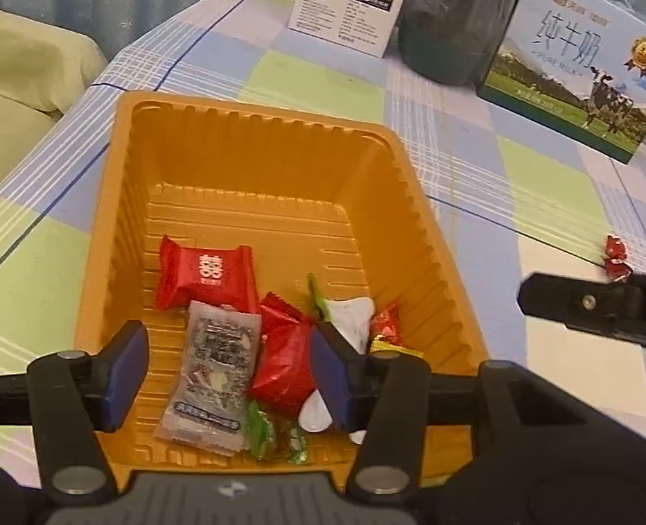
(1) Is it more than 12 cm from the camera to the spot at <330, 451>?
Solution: Yes
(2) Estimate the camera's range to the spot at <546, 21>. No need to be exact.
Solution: 57 cm
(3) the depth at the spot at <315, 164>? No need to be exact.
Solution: 40 cm
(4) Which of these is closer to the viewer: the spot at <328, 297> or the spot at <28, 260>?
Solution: The spot at <28, 260>
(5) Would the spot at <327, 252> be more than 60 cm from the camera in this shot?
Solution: No
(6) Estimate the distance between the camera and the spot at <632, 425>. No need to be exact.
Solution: 36 cm
